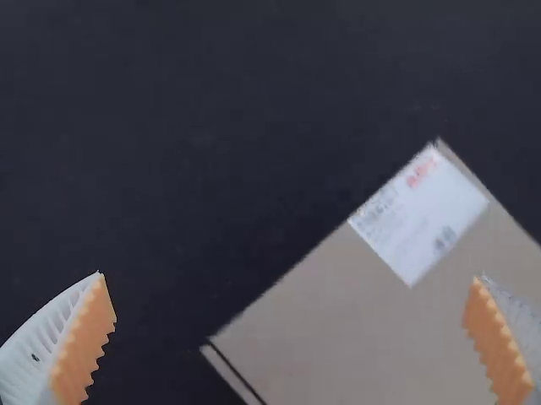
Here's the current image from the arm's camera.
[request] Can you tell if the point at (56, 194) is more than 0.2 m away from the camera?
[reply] yes
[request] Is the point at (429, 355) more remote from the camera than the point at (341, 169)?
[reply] no
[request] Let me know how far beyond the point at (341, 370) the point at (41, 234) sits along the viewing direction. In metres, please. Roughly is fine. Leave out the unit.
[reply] 0.12
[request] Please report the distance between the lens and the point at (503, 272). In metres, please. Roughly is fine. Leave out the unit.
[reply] 0.23
